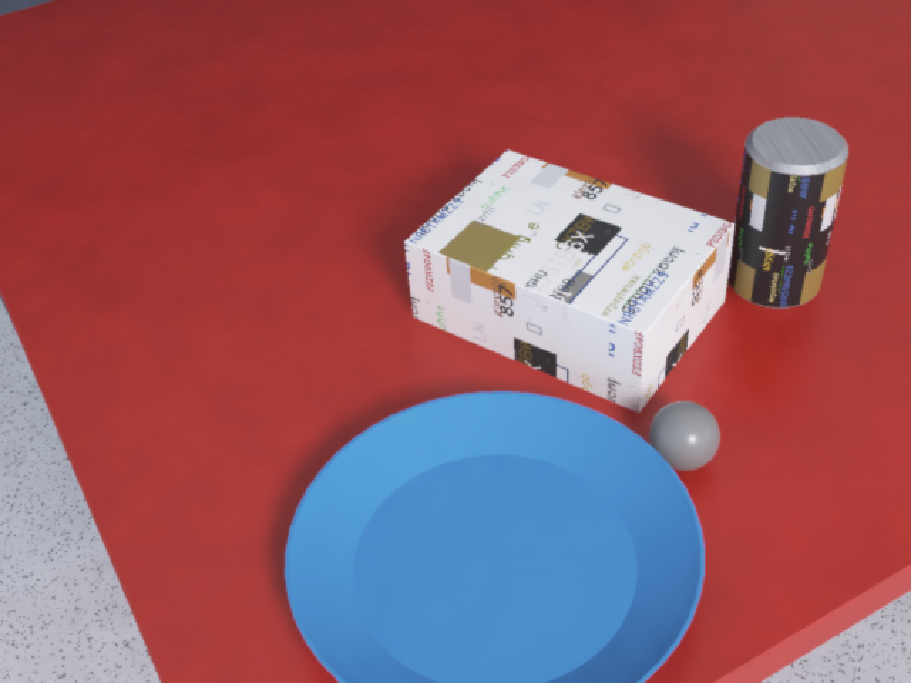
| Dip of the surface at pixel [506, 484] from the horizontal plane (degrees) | 0 |
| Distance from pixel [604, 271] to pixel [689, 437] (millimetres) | 129 |
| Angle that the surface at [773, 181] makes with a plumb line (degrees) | 0 |
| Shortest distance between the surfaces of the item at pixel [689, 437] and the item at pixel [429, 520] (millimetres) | 4 |
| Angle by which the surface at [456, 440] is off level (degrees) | 30 |
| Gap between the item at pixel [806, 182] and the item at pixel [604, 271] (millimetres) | 10 |
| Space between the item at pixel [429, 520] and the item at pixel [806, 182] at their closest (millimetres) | 171 |
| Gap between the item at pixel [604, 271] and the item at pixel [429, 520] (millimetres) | 34 |
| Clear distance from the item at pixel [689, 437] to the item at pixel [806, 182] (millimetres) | 135 |
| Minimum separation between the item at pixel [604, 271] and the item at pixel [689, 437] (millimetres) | 25 |
